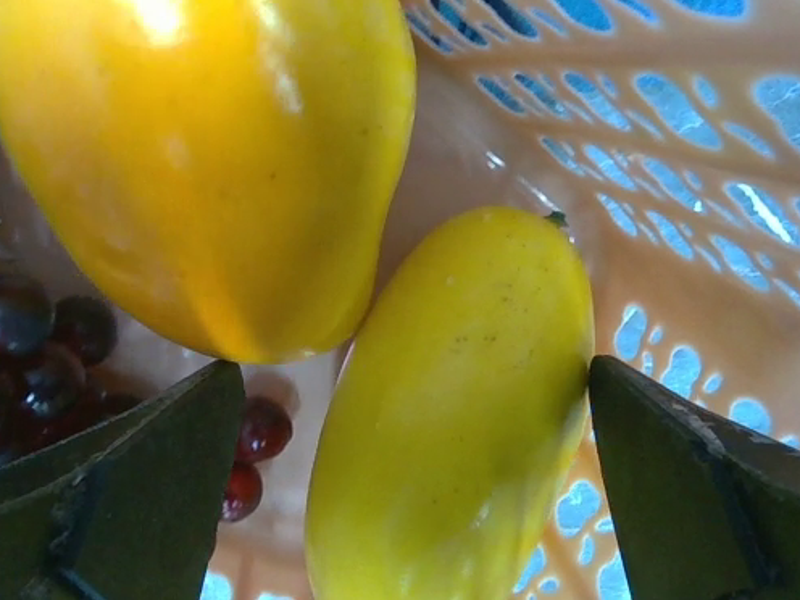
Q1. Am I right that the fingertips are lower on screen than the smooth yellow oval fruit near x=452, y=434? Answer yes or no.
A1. no

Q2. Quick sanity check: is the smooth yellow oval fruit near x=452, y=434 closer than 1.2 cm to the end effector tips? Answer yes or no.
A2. no

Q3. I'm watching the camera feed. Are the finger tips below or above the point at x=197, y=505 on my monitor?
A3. above

